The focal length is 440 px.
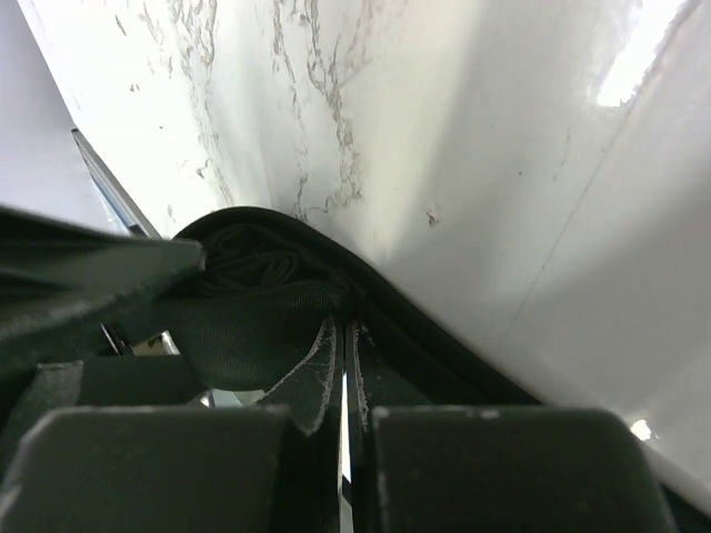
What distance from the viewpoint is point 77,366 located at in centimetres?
17.6

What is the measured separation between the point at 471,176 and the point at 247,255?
8.9 cm

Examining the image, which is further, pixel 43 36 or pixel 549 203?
pixel 43 36

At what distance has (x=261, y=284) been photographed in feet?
0.481

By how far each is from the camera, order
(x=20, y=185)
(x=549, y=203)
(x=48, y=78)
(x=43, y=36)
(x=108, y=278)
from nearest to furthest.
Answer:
(x=549, y=203), (x=108, y=278), (x=43, y=36), (x=48, y=78), (x=20, y=185)

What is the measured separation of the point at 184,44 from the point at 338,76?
0.314 feet

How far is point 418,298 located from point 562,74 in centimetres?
6.9

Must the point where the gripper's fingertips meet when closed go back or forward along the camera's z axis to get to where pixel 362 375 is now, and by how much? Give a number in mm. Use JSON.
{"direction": "back", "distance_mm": 55}

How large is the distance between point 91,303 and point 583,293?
0.401 feet

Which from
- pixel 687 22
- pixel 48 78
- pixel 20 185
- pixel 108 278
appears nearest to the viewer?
pixel 687 22

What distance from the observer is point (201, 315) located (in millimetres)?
141

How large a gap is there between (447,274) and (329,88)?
55 millimetres

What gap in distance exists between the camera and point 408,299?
125 millimetres

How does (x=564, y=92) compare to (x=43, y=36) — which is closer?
(x=564, y=92)

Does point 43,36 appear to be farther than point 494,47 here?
Yes

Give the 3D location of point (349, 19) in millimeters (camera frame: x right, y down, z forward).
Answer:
(-1, -53, 93)

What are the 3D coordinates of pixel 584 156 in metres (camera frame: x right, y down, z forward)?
(0.036, -0.017, 0.067)

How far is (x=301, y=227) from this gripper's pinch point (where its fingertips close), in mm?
38

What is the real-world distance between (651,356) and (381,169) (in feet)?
0.225

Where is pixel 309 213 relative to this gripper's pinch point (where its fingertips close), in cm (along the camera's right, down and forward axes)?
(-1.3, -3.9, 0.0)

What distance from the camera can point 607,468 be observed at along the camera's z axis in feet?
0.103

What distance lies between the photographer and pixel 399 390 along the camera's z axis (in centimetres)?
8.6

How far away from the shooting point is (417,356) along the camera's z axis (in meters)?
0.126

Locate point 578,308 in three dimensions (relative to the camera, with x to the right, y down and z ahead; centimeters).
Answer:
(4.2, 0.8, 8.1)

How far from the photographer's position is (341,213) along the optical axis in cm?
13.3

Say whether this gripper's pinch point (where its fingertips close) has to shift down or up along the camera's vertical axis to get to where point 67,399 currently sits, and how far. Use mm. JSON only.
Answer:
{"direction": "down", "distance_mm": 31}

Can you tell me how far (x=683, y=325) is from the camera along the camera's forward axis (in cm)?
6.7
